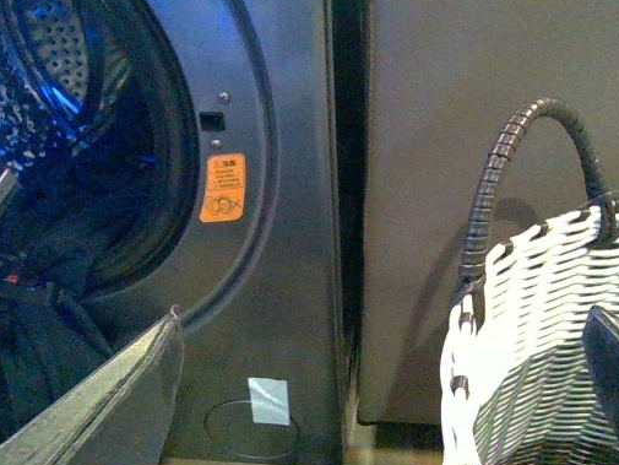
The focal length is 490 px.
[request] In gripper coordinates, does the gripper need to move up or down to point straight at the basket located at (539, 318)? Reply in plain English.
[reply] Move the gripper down.
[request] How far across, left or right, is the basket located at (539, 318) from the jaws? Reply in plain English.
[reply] 13.7 centimetres to the right or so.
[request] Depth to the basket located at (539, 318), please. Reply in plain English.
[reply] Close to 34.0 centimetres.
